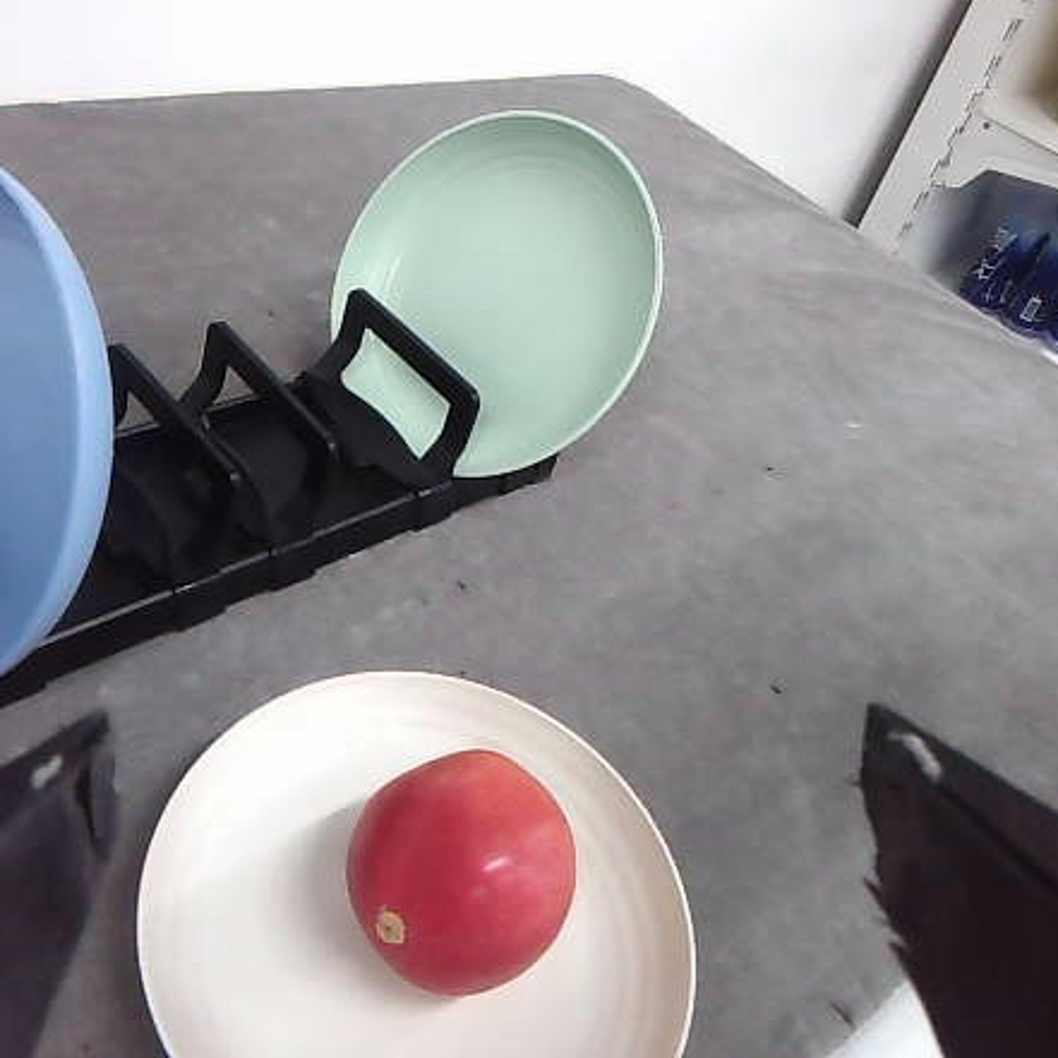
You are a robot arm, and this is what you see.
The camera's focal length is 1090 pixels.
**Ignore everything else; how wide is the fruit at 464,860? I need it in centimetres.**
7.7

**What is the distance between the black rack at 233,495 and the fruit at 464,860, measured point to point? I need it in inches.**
7.4

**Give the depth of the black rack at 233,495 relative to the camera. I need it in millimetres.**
463

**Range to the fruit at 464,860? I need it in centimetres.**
35.6

